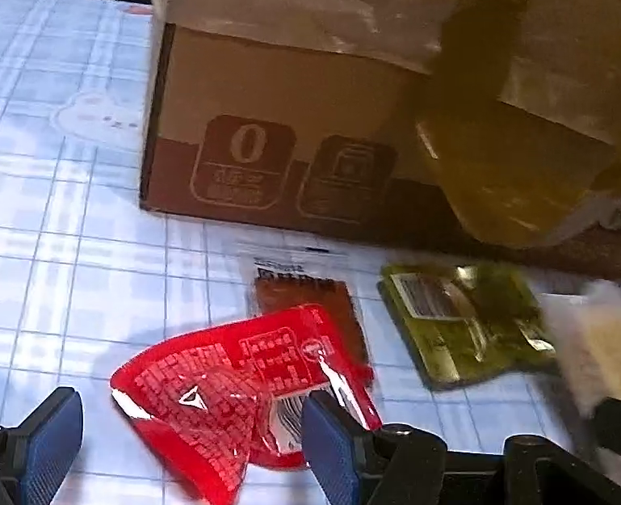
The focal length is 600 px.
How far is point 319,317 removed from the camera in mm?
223

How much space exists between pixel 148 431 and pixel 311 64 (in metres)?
0.14

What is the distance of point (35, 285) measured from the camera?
20.6cm

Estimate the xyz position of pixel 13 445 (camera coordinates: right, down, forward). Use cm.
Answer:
(-5.1, 3.4, 9.1)

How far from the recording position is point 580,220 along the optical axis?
25.5 centimetres

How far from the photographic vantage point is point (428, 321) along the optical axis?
25.1 cm

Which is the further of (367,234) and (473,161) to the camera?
(367,234)

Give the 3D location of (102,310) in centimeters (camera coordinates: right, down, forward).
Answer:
(-7.5, 2.1, 20.9)

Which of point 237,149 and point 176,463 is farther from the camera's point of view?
point 237,149

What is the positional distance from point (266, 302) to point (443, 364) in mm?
76

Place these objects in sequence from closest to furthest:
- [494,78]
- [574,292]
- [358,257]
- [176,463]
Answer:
[176,463] → [494,78] → [358,257] → [574,292]

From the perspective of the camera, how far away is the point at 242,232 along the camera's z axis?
0.866 feet

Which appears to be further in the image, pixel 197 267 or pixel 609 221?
pixel 609 221

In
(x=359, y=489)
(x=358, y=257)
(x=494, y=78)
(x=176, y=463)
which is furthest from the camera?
(x=358, y=257)

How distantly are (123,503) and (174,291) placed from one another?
0.09 metres

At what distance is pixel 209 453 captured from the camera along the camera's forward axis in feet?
0.57

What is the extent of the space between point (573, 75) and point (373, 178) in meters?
0.10

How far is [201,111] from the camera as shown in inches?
8.83

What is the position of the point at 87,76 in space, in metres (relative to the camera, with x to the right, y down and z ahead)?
(-0.128, -0.105, 0.325)

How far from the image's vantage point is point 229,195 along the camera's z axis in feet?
0.83

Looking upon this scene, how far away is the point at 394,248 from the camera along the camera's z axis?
28.9 cm

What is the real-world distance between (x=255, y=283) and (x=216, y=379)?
0.196 feet

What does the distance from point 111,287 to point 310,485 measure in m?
0.10
